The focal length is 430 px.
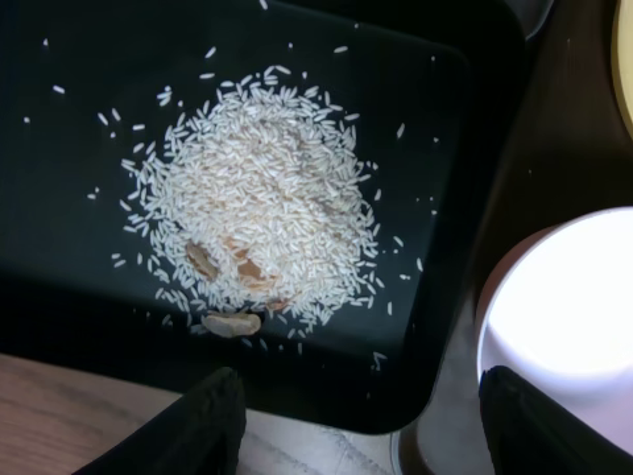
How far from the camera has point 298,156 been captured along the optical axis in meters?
0.20

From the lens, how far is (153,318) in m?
0.23

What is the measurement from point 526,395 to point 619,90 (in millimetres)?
180

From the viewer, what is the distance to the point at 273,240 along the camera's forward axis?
21.0 centimetres

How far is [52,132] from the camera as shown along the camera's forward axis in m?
0.22

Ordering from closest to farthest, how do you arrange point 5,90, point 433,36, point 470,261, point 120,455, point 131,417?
point 120,455, point 470,261, point 433,36, point 5,90, point 131,417

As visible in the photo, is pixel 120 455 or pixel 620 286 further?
pixel 620 286

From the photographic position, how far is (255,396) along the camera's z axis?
0.19 meters

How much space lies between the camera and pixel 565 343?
8.08 inches

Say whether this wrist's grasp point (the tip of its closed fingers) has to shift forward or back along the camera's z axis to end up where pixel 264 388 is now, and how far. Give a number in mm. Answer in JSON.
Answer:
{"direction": "forward", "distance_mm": 104}

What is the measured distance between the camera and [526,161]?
19.8 cm

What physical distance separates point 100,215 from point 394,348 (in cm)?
16.0

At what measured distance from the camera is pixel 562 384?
20.8 centimetres

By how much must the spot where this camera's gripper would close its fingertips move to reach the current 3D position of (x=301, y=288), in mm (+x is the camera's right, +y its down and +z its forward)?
(-16, -9, 120)

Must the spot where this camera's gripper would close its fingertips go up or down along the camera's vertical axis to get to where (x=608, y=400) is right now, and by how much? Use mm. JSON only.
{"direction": "down", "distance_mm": 49}

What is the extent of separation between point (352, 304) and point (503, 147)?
103 millimetres

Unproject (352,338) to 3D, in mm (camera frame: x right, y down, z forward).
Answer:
(19, 51, 218)

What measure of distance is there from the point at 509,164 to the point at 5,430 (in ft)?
0.97

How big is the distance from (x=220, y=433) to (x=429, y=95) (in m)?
0.17

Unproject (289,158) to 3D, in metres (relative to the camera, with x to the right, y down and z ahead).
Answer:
(-0.012, -0.036, 0.199)

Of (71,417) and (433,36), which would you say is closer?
(433,36)

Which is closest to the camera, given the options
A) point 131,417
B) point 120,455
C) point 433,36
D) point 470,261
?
point 120,455

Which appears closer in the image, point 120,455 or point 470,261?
point 120,455

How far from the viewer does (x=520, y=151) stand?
0.648ft

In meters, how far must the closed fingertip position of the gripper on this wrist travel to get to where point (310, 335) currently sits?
0.13

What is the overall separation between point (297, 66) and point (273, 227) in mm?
76

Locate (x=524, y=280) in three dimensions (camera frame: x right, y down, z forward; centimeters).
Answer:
(10.2, 2.1, 20.2)
